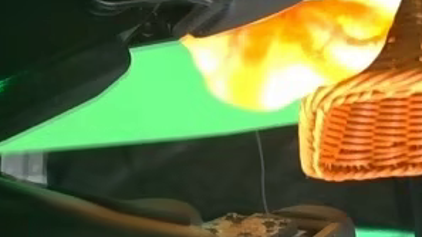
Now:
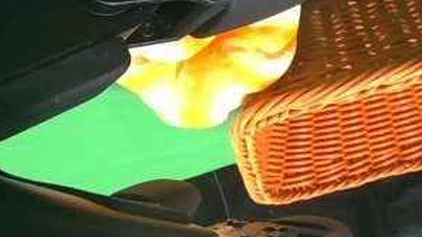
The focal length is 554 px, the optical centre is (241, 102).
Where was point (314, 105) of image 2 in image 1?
[401, 90]
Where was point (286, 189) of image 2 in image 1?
[339, 165]
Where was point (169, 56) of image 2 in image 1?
hidden
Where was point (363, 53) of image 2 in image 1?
out of view
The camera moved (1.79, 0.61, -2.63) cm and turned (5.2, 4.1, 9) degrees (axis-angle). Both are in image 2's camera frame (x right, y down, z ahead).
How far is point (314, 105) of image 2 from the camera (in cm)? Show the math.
In image 1: (401, 90)
Lens distortion: small
Corrected for the turn = (401, 90) rotated by (-5.2, -4.1, -9) degrees = (359, 119)
Shift in x = 359 - 314 = 45 px
Pixels from centre = 359 - 241 = 118 px
Depth = (focal length * move right - pixels from centre * move ahead) / shift = (554 * 1.79 - 118 * (-2.63)) / 45 = (991.66 - (-310.34)) / 45 = 1302 / 45 = 28.9 cm
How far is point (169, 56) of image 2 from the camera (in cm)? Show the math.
In image 1: hidden, so can't triangulate
Depth ~ 24.3 cm
